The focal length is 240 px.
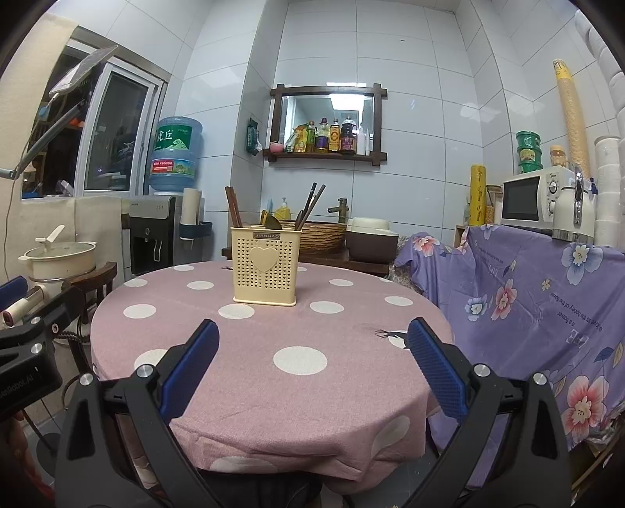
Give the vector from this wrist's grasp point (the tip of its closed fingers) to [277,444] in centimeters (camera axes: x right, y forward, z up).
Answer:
(-3.2, 2.9, -13.2)

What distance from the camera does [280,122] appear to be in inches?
56.33

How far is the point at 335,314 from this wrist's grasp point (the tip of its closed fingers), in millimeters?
344

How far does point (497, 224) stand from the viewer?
884mm

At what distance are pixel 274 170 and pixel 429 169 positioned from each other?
100.6cm

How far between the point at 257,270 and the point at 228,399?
0.293m

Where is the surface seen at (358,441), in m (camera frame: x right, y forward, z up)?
(0.043, 0.174, -0.181)

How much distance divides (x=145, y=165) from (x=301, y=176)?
975 millimetres

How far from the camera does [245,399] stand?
0.211 meters

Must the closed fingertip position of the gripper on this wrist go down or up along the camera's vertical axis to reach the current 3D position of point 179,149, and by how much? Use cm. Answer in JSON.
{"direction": "up", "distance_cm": 53.6}

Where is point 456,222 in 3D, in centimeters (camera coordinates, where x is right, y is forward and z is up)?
(91.6, 133.6, 19.4)

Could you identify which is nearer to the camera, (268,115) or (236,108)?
(236,108)

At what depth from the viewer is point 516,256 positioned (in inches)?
25.93

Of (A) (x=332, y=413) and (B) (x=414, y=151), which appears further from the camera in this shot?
(B) (x=414, y=151)

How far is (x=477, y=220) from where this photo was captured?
3.621 ft

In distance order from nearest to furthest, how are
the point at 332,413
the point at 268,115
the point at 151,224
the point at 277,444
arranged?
the point at 277,444 < the point at 332,413 < the point at 151,224 < the point at 268,115

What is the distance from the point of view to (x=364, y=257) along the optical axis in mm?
1006

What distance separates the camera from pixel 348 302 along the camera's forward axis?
52.8 cm

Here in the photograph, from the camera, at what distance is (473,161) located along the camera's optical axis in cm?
124.6

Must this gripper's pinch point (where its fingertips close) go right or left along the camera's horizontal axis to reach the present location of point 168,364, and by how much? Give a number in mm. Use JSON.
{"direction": "left", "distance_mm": 52}

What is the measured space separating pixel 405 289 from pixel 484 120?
1.416m

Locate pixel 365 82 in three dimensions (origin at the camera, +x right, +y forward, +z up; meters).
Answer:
(0.353, 1.296, 1.148)

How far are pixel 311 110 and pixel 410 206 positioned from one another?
90.1 cm

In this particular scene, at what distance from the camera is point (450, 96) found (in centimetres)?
119.3

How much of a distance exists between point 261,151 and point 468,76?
1.651m

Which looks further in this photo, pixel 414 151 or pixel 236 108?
pixel 414 151

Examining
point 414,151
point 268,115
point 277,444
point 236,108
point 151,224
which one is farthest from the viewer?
point 268,115
